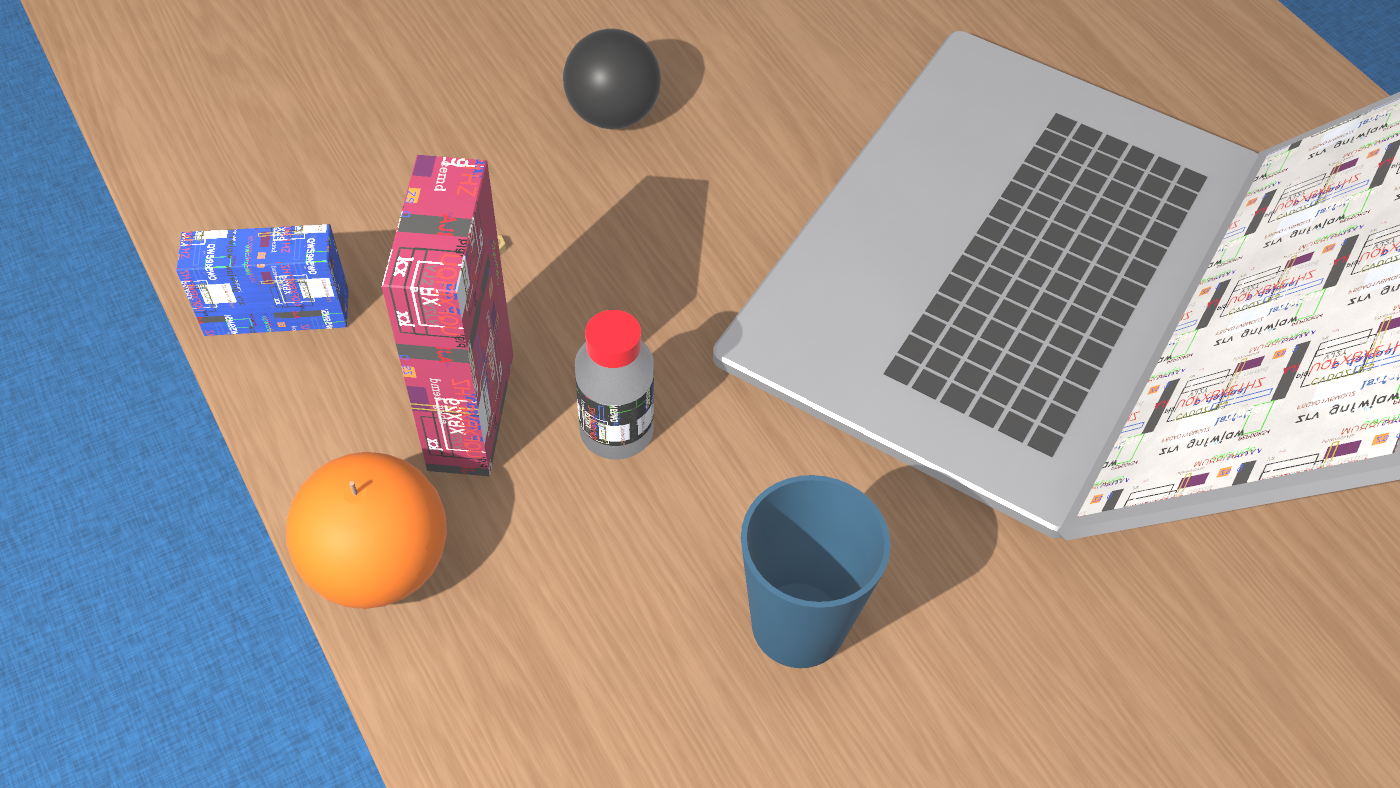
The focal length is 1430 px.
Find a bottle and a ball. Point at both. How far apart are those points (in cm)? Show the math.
Bottle: at (615, 386), depth ≈ 78.1 cm
Ball: at (612, 78), depth ≈ 93.8 cm
Offset across the image ≈ 20.4 cm
Depth offset = 93.8 − 78.1 = 15.7 cm
Straight-line distance = √(offset across the image² + depth offset²) = √(20.4² + 15.7²) = 25.7 cm
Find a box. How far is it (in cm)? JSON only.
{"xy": [451, 313], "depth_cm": 70.2}
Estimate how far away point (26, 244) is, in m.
2.063
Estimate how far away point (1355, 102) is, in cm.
102.7
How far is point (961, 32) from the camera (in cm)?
103.9
